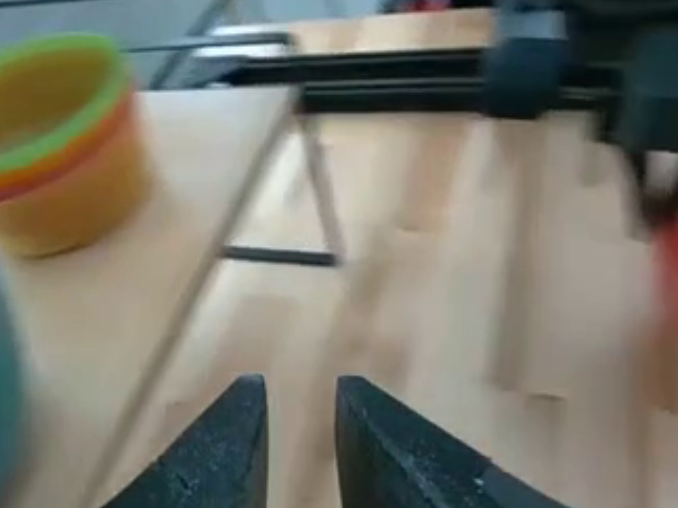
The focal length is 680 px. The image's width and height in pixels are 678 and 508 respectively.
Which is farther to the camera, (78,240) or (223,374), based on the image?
(223,374)

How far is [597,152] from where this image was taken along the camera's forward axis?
21.87 inches

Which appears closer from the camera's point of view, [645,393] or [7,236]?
[7,236]

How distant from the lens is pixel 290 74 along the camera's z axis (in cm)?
68.7

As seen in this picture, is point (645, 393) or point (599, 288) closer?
point (645, 393)

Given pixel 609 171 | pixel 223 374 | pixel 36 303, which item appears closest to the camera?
pixel 36 303

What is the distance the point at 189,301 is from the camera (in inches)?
11.97

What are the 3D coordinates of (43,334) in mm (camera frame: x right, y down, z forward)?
(-136, 37, 295)

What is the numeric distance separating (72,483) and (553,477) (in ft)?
0.829

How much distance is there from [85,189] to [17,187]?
0.031 m

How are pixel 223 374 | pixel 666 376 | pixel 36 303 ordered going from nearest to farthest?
pixel 36 303 → pixel 666 376 → pixel 223 374

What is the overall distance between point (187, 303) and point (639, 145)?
0.208 m

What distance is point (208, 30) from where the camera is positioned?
2.762m

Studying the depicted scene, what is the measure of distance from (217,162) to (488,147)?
28.3 centimetres

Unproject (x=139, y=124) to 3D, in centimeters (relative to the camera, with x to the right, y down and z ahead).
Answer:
(-10.1, -6.6, 33.7)

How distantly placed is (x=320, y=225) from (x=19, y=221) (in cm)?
27.3

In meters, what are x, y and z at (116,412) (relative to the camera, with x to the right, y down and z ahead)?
(-0.089, 0.063, 0.259)

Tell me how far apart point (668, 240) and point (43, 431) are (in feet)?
1.122

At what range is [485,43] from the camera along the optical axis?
0.678m

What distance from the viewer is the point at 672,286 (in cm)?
39.1

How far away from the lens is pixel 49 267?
327 mm

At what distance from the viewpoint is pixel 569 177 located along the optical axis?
0.539 m

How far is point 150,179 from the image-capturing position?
1.173 feet
